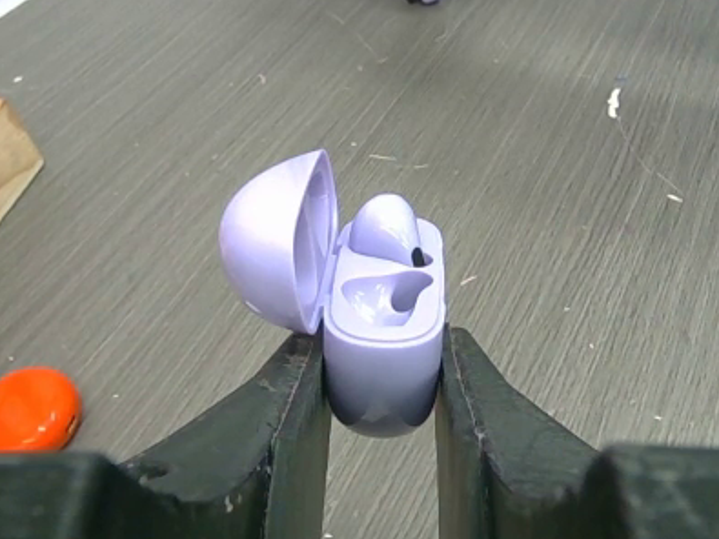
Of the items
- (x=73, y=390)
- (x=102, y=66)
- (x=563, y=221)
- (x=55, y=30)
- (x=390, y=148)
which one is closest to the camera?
(x=73, y=390)

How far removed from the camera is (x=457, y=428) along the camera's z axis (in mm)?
92

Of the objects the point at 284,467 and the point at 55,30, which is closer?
the point at 284,467

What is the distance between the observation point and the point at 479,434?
0.287 ft

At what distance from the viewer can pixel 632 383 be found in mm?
308

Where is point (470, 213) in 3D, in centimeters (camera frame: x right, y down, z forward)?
(6.2, -3.1, 39.4)

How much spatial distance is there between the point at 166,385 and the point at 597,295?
214 mm

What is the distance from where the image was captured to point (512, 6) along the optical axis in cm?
53.6

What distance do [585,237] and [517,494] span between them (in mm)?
326

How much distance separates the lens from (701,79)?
0.443 meters

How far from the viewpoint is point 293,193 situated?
0.399 ft

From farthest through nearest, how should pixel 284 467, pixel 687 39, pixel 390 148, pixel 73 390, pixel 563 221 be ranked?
pixel 687 39 > pixel 390 148 > pixel 563 221 > pixel 73 390 > pixel 284 467

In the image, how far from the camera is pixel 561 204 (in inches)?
15.28

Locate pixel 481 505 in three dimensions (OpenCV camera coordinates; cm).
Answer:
(1.2, 2.4, 7.1)

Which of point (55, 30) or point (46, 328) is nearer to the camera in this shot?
point (46, 328)

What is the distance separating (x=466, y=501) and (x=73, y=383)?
0.318 m

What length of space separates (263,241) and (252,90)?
0.422m

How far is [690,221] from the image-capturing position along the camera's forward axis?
14.36 inches

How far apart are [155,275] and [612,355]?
245 mm

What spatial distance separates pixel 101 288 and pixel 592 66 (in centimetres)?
34.1

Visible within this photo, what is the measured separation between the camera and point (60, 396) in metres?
0.334

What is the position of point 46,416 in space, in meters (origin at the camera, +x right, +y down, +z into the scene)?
(-0.141, 0.066, 0.326)

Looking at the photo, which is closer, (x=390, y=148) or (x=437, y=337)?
(x=437, y=337)
